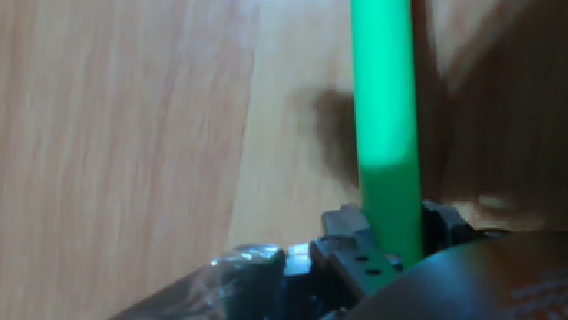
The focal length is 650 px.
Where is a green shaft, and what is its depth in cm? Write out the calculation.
Location: (383, 30)
Edge pixels: (356, 125), (416, 122)
Span in pixels = sqrt((416 - 356)^2 + (125 - 122)^2) = 60 px
True span: about 1.7 cm
Distance from the camera = focal length * true span / span in pixels = 650 * 1.7 / 60 = 18.4 cm
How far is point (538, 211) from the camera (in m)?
0.264
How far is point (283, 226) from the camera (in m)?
0.291
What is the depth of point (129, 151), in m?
0.297
